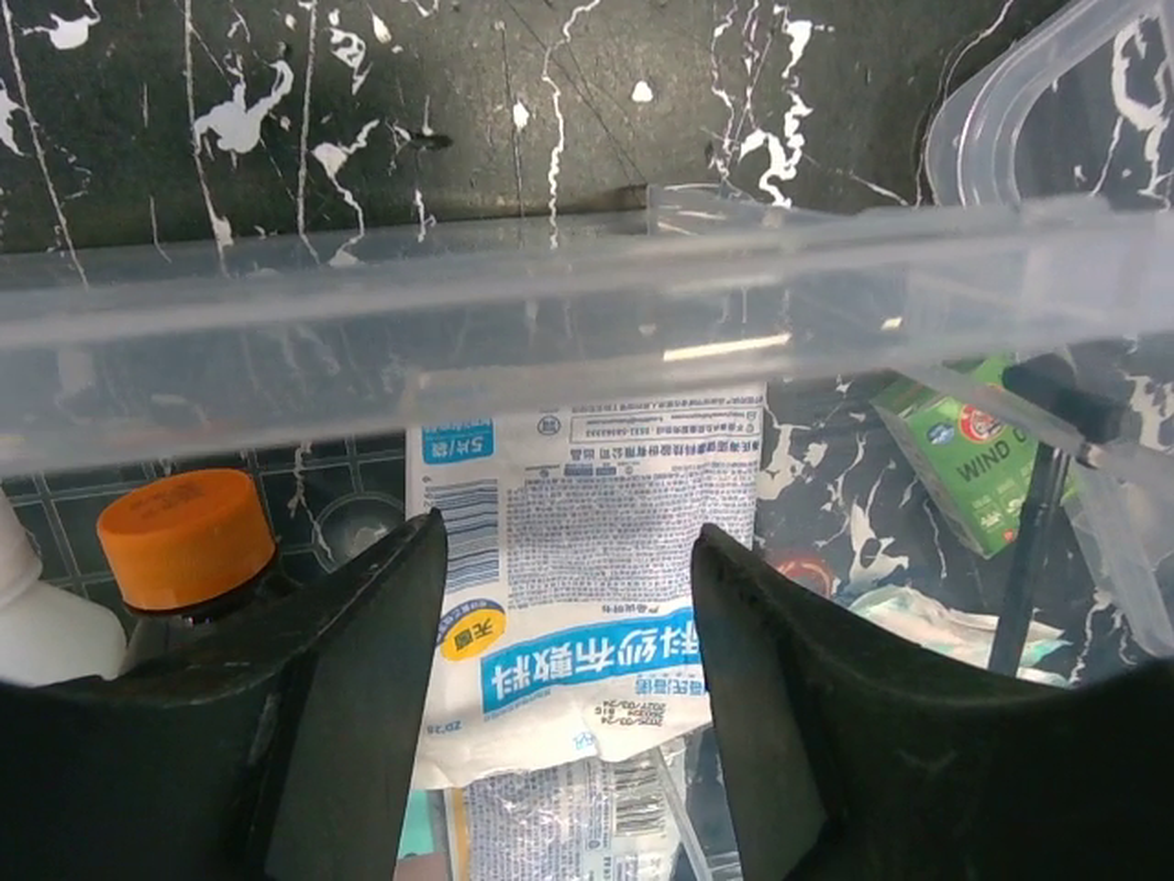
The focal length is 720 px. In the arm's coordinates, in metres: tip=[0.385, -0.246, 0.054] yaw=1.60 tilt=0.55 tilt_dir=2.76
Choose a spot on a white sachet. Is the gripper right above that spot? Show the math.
White sachet: pixel (587, 461)
Where the gripper would land: (547, 500)
Offset right in the image ≈ 0.009 m
Offset up in the image ≈ 0.010 m
Image right, in the arm's axes = (cos(yaw), sin(yaw)) = (cos(1.60), sin(1.60)) = (-0.029, 1.000)
Image up, in the arm's axes = (-sin(yaw), cos(yaw)) = (-1.000, -0.029)
Move = offset right × image right + offset up × image up = 0.009 × (-0.029, 1.000) + 0.010 × (-1.000, -0.029) = (-0.010, 0.009) m
Target = tip + move = (0.385, -0.246) + (-0.010, 0.009) = (0.375, -0.237) m
Length of the move = √((-0.010)² + 0.009²) = 0.013 m
Lined up (within 0.02 m)? 0.013 < 0.02, so yes
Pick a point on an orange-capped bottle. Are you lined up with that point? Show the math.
Orange-capped bottle: pixel (186, 536)
Where the gripper would land: (547, 500)
Offset right in the image ≈ -0.071 m
Offset up in the image ≈ 0.009 m, ignoring height (the point only appears below the landing spot because of the viewpoint)
Image right, in the arm's axes = (cos(yaw), sin(yaw)) = (cos(1.60), sin(1.60)) = (-0.029, 1.000)
Image up, in the arm's axes = (-sin(yaw), cos(yaw)) = (-1.000, -0.029)
Move = offset right × image right + offset up × image up = -0.071 × (-0.029, 1.000) + 0.009 × (-1.000, -0.029) = (-0.007, -0.071) m
Target = tip + move = (0.385, -0.246) + (-0.007, -0.071) = (0.378, -0.317) m
Length of the move = √((-0.007)² + (-0.071)²) = 0.071 m
Lined up (within 0.02 m)? 0.071 ≥ 0.02, so no
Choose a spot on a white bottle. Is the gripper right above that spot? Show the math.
White bottle: pixel (41, 634)
Where the gripper would land: (547, 500)
Offset right in the image ≈ -0.102 m
Offset up in the image ≈ -0.012 m
Image right, in the arm's axes = (cos(yaw), sin(yaw)) = (cos(1.60), sin(1.60)) = (-0.029, 1.000)
Image up, in the arm's axes = (-sin(yaw), cos(yaw)) = (-1.000, -0.029)
Move = offset right × image right + offset up × image up = -0.102 × (-0.029, 1.000) + (-0.012) × (-1.000, -0.029) = (0.015, -0.102) m
Target = tip + move = (0.385, -0.246) + (0.015, -0.102) = (0.400, -0.348) m
Length of the move = √(0.015² + (-0.102)²) = 0.103 m
Lined up (within 0.02 m)? 0.103 ≥ 0.02, so no
